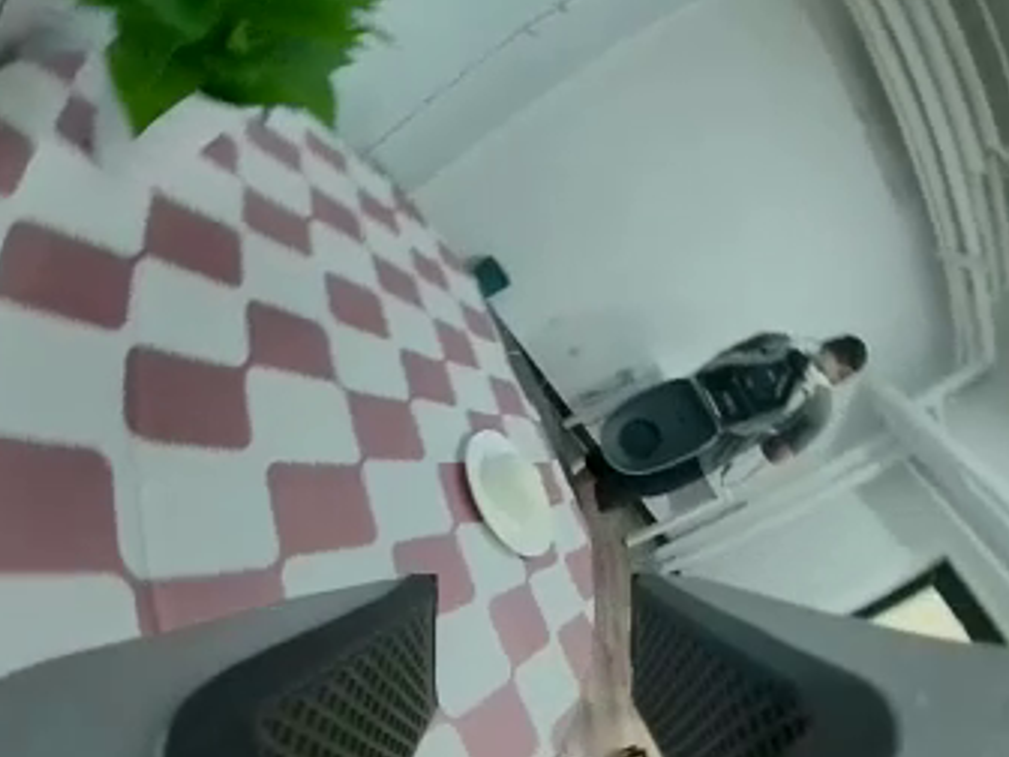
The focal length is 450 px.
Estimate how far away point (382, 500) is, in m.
0.35
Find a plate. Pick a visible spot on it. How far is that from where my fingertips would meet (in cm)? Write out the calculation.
Where the fingertips would meet: pixel (579, 571), depth ≈ 11.0 cm
Plate: pixel (509, 494), depth ≈ 51.6 cm
Ahead = object depth - fingertip depth = 51.6 - 11.0 = 40.6 cm
Right of the fingertips ≈ -5.4 cm
Down from the fingertips ≈ 10.0 cm
Straight-line distance = sqrt(ahead^2 + right^2 + down^2) = sqrt(40.6^2 + (-5.4)^2 + 10.0^2) = 42.2 cm
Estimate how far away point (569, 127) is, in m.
2.35
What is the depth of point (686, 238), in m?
2.65
